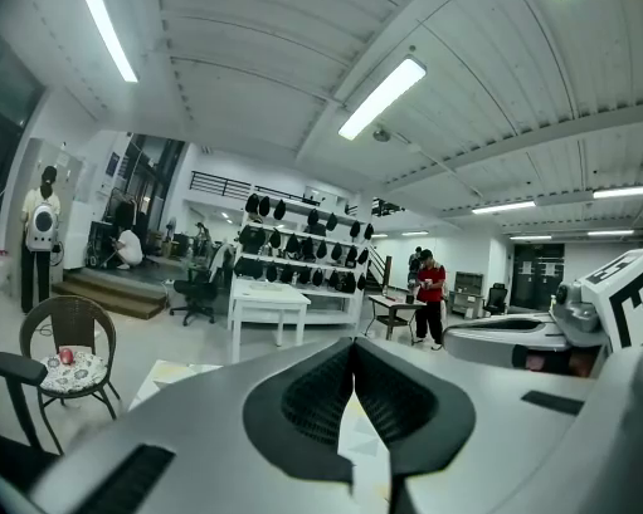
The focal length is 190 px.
Of the point at (436, 145) and the point at (359, 107), the one nearer the lens is the point at (359, 107).
Going straight from the point at (300, 235) to the point at (481, 176) covers three hundred six centimetres.
From where the picture was taken, the point at (300, 235) is about two hundred sixty-two centimetres away.
The camera sees the point at (404, 169) at a depth of two hundred eighty-two centimetres.
From the lens, the point at (481, 176) is about two hundred twenty-eight centimetres away.
